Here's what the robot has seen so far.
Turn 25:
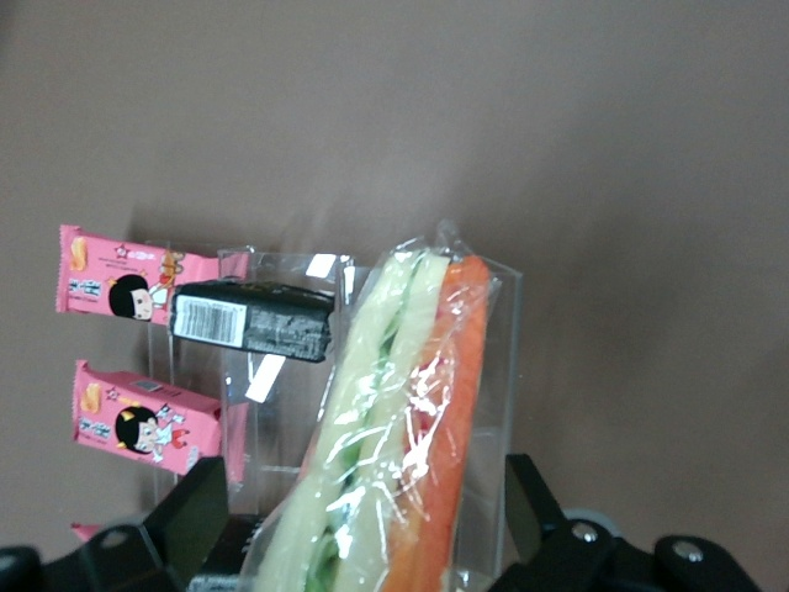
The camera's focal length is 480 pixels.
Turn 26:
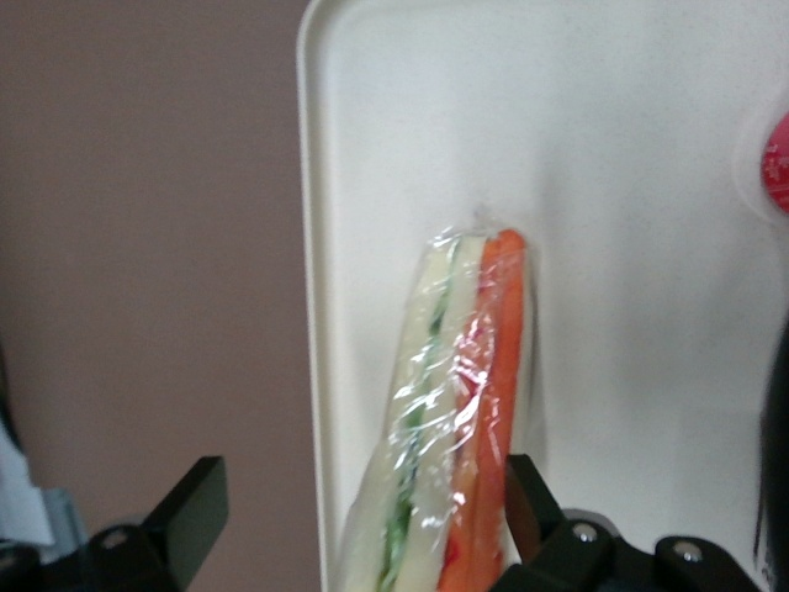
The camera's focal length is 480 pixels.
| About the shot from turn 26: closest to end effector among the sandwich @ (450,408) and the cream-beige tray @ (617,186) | The sandwich. |
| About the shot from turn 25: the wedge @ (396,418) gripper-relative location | 0.9 cm right, 1.6 cm up and 0.5 cm back. |
